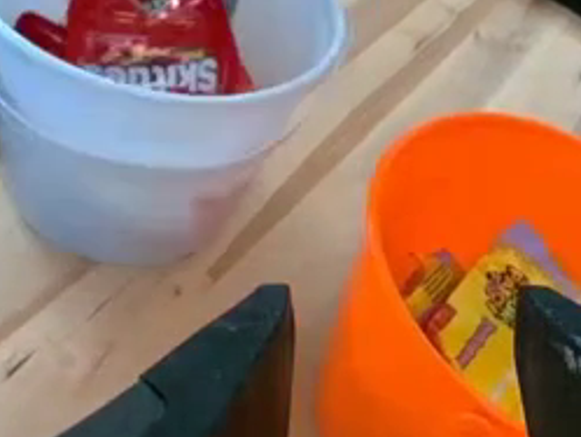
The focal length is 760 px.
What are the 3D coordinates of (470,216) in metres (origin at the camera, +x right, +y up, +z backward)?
(0.078, 0.001, -0.323)

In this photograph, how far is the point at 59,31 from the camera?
1.083ft

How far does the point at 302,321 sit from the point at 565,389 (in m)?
0.269

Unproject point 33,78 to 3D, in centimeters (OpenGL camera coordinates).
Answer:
(-8.8, 4.9, -26.6)

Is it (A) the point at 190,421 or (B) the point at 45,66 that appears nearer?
(A) the point at 190,421

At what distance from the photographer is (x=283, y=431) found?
0.318 ft

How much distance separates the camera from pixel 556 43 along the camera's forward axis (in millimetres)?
587

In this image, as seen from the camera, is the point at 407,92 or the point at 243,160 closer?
the point at 243,160

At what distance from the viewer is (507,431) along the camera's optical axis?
0.205 meters

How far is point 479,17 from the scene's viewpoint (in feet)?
1.895

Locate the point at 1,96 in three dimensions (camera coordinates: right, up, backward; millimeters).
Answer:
(-109, 46, -293)

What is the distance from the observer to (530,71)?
0.549 m

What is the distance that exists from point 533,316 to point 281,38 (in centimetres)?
27.9

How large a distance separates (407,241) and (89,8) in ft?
0.545

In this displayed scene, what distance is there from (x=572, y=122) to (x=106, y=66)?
0.344 meters

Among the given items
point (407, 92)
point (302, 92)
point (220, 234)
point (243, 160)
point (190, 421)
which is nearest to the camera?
point (190, 421)

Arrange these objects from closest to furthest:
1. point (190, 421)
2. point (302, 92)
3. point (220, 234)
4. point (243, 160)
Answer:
point (190, 421) < point (302, 92) < point (243, 160) < point (220, 234)

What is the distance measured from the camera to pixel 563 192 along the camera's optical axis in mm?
312

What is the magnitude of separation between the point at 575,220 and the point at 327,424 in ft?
0.439

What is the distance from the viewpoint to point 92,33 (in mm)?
317

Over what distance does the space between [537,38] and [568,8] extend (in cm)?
7.5

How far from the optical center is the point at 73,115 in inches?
10.68

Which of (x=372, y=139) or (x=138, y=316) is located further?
(x=372, y=139)
